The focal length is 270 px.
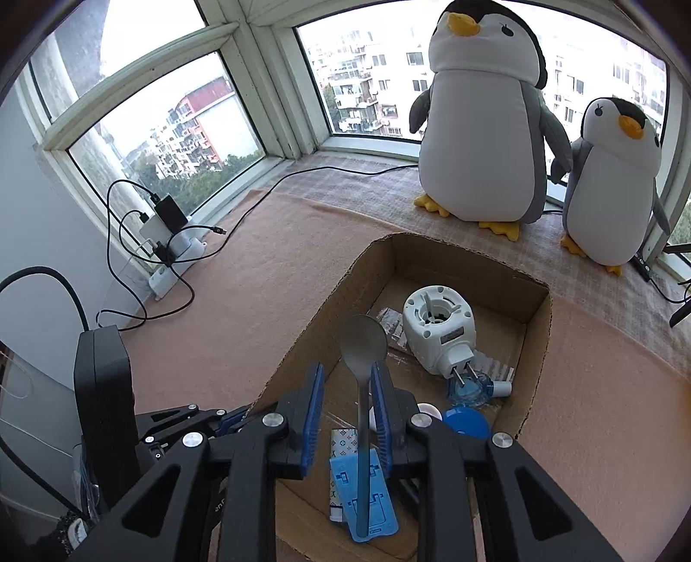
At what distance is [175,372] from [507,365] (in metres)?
0.385

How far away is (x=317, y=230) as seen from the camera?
1.223 feet

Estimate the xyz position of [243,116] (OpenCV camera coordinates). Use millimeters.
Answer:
(-228, -407, 453)

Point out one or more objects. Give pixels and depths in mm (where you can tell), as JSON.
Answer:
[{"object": "grey spoon", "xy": [362, 346]}, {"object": "cardboard box", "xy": [536, 303], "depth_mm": 189}]

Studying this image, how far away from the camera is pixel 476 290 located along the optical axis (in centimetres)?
23.4

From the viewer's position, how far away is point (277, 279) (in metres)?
0.338

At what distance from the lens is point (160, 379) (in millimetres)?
296

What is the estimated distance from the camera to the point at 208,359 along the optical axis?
0.295m

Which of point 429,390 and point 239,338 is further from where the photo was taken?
point 239,338

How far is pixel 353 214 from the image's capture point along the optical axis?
37.0 cm

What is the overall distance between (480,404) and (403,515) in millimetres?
110

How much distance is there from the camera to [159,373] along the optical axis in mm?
302

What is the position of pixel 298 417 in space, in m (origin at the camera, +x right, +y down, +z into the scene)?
(-0.016, 0.038, 0.081)

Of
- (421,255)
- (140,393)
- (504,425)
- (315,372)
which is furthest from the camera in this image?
(140,393)

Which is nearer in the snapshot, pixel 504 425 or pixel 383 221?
pixel 504 425

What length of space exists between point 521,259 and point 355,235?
0.215 metres

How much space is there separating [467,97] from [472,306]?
0.223 m

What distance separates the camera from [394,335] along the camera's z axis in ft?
0.808
